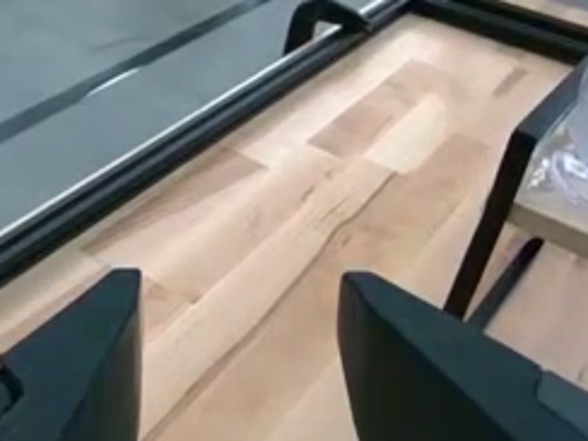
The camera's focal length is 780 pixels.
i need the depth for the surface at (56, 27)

The depth of the surface at (56, 27) is 255.6 cm.

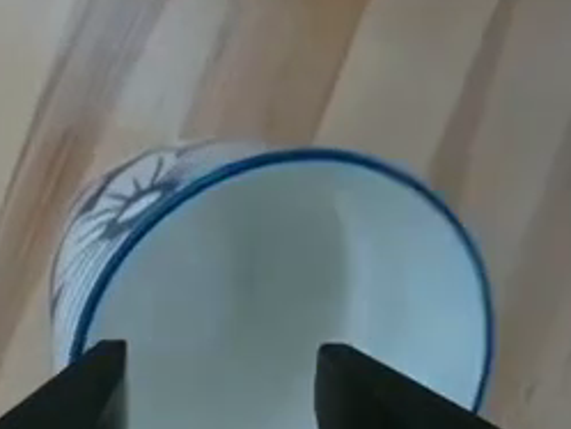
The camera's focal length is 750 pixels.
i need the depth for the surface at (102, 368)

The depth of the surface at (102, 368) is 9.1 cm.

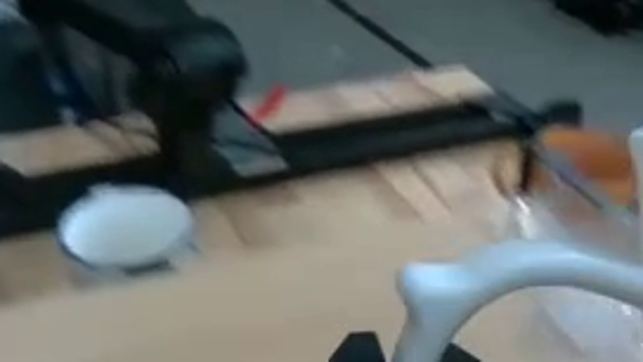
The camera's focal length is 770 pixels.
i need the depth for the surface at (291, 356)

The depth of the surface at (291, 356) is 54.1 cm.

